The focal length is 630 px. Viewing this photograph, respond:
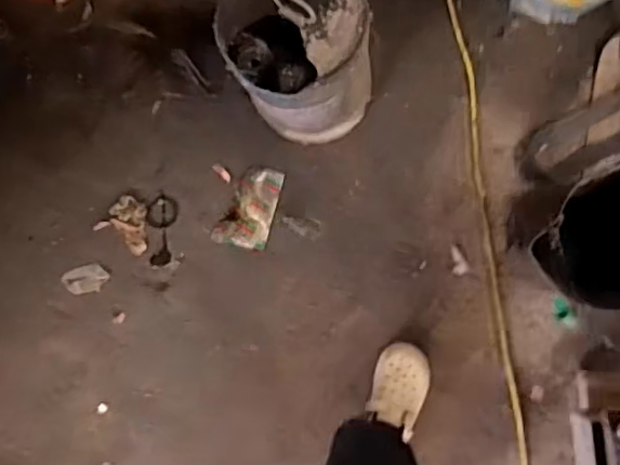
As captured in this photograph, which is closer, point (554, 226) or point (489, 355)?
point (554, 226)

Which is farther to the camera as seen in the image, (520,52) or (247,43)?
(520,52)

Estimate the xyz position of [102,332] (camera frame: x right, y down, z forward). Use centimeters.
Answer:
(-40.8, 19.5, 131.7)

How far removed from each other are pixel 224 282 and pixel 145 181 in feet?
0.910

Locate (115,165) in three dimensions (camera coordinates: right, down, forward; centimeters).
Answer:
(-40.2, -14.3, 135.2)

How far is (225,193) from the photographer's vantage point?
1.340 m

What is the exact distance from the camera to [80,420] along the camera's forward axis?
51.22 inches

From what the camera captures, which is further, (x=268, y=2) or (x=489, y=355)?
(x=489, y=355)

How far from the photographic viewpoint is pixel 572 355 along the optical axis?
124.4 cm

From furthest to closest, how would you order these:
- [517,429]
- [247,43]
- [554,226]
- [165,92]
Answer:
[165,92]
[517,429]
[247,43]
[554,226]

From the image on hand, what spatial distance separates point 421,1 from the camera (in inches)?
53.71

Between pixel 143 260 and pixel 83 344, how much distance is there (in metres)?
0.198

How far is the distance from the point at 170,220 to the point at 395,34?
2.079 feet

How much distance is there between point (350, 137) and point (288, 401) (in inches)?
21.74

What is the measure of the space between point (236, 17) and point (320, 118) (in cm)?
24.0

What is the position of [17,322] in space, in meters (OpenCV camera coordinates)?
(-0.577, 0.175, 1.338)

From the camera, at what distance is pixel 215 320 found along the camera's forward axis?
1.325m

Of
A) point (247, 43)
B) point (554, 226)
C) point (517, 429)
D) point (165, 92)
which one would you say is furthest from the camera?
point (165, 92)

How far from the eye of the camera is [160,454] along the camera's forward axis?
1303 millimetres

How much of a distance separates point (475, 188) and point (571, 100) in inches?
11.47

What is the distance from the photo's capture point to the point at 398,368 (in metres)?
1.215

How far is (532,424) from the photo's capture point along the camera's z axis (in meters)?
1.242

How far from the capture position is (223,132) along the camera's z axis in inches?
56.09
